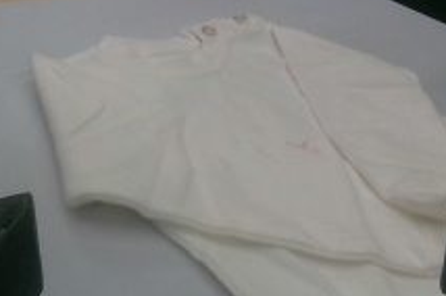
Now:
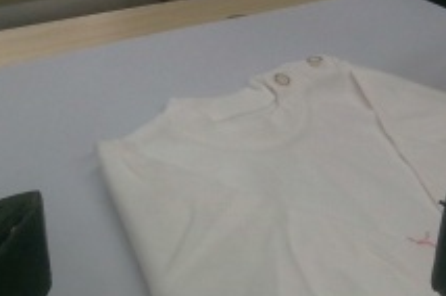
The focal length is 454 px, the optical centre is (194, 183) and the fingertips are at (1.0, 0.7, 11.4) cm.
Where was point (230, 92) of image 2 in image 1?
[161, 38]
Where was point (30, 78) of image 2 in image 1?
out of view
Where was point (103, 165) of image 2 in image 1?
[34, 71]
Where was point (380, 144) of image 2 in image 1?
[283, 81]
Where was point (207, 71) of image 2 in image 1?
[145, 22]
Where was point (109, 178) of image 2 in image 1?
[37, 79]
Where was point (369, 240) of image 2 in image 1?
[252, 140]
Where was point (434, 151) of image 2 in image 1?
[328, 89]
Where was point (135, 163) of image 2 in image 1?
[62, 71]
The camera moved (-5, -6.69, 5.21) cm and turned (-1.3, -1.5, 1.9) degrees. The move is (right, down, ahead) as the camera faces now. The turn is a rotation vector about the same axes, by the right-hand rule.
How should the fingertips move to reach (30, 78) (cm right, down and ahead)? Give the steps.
Match in image 1: out of view, so can't triangulate
Estimated depth ≈ 31.4 cm
Right of the camera = (x − centre x) × depth ÷ focal length = (30 − 194) × 31.4 ÷ 454 = -11.3 cm
Down from the camera = (y − centre y) × depth ÷ focal length = (78 − 183) × 31.4 ÷ 454 = -7.3 cm
From the fingertips = (right, down, depth) − fingertips = (-11.3, -7.3, 31.4) − (1.0, 0.7, 11.4) = (-12.3, -8.0, 20.0) cm
Is that point where the fingertips would close? no
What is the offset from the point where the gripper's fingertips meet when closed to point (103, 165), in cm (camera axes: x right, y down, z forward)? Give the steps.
Match in image 1: (34, 71)
Lens distortion: small
With the camera's turn undone = (34, 71) rotated by (1.3, 1.5, -1.9) degrees = (43, 66)
Parallax in y = 66 − 165 = -99 px
Pixels from centre = 66 − 183 = -117 px
Depth = (focal length × move down − pixels from centre × move ahead) ÷ parallax = (454 × (-6.69) − (-117) × 5.21) ÷ (-99) = (-3037.26 − (-609.57)) ÷ (-99) = -2427.69 ÷ (-99) = 24.5 cm
Right of the camera = (x − centre x) × depth ÷ focal length = (103 − 194) × 24.5 ÷ 454 = -4.9 cm
Down from the camera = (y − centre y) × depth ÷ focal length = (165 − 183) × 24.5 ÷ 454 = -1.0 cm
From the fingertips = (right, down, depth) − fingertips = (-4.9, -1.0, 24.5) − (1.0, 0.7, 11.4) = (-5.9, -1.7, 13.1) cm
Is that point where the fingertips would close? no
